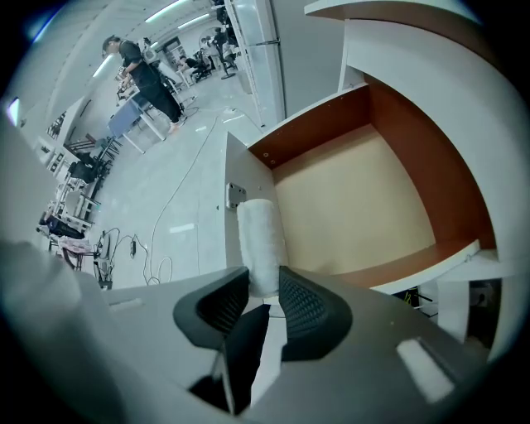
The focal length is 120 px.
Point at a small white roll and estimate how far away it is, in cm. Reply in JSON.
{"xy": [260, 232], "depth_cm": 8.9}
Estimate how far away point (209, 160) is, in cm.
102.8
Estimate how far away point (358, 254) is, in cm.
17.0
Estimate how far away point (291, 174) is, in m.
0.291
